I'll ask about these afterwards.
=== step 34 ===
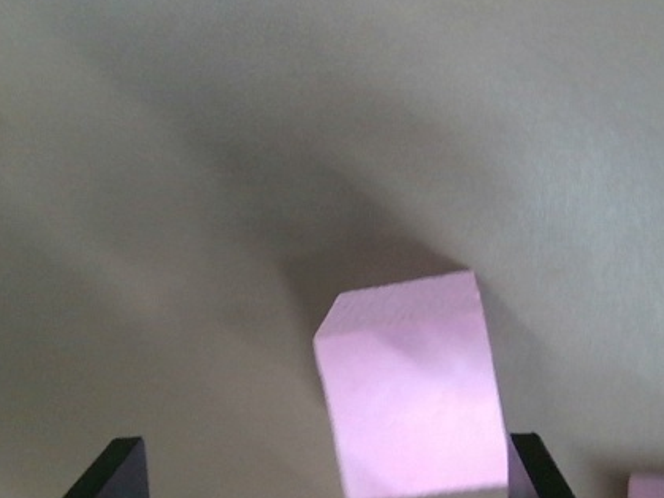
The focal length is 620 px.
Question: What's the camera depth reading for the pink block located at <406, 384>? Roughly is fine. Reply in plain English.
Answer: It's roughly 21 centimeters from the lens.

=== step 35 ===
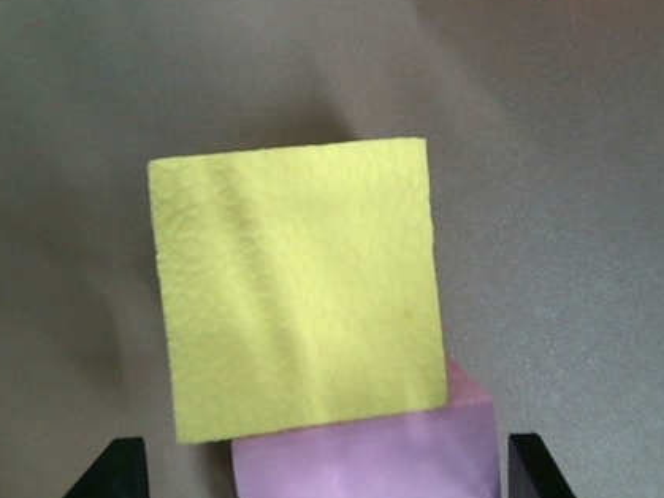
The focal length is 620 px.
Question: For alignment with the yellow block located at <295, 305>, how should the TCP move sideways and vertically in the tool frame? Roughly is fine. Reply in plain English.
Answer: The offset is 1 centimeter left and 5 centimeters up.

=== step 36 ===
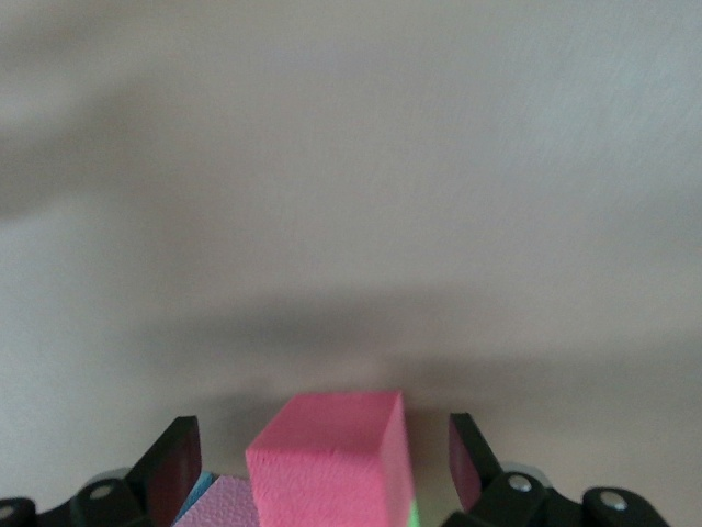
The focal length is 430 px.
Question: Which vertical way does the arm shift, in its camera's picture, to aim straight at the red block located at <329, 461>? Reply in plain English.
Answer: It's down.

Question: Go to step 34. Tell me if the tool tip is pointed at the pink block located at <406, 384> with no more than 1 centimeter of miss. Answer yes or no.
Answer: no

